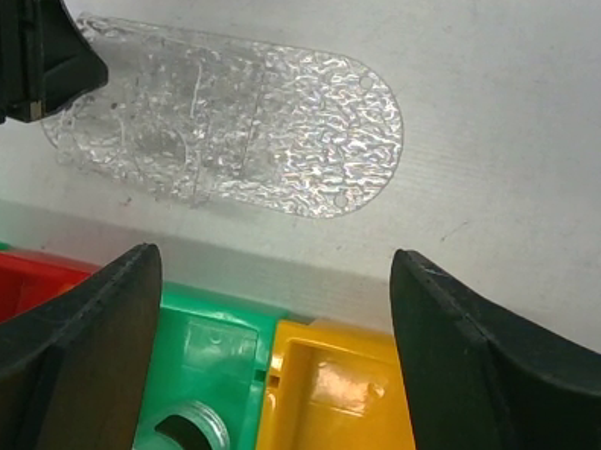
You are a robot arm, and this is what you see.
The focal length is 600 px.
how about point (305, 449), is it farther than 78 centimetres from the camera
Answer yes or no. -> no
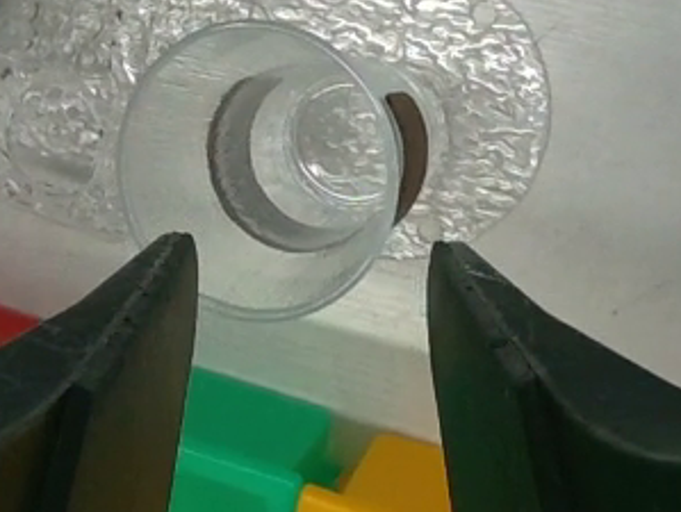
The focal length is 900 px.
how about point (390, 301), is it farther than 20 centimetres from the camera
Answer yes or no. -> yes
